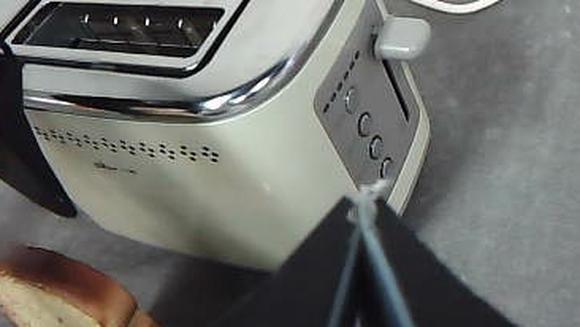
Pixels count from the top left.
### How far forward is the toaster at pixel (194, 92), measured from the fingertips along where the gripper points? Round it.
19 cm

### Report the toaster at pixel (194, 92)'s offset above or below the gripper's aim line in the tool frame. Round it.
6 cm down

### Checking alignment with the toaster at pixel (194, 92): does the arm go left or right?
left

